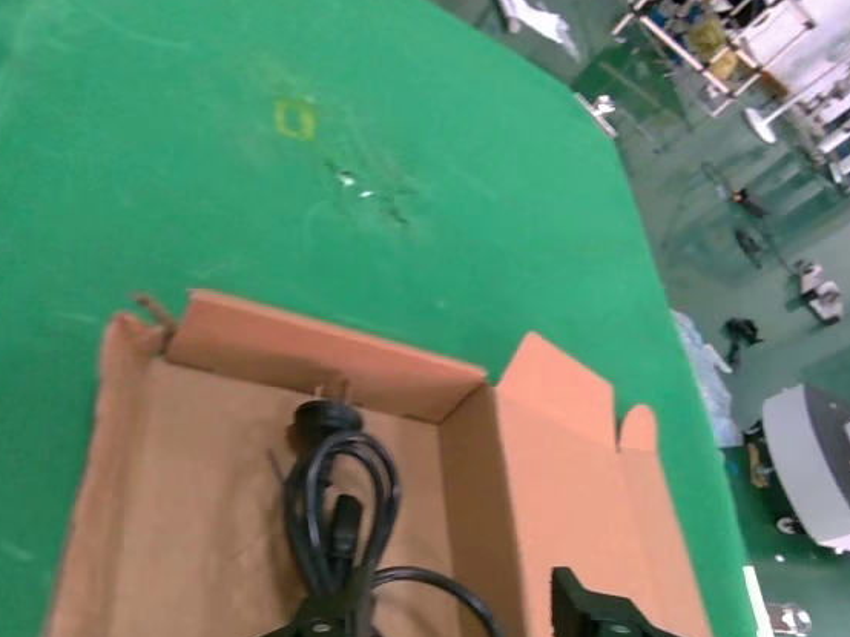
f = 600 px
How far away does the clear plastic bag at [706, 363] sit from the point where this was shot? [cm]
241.0
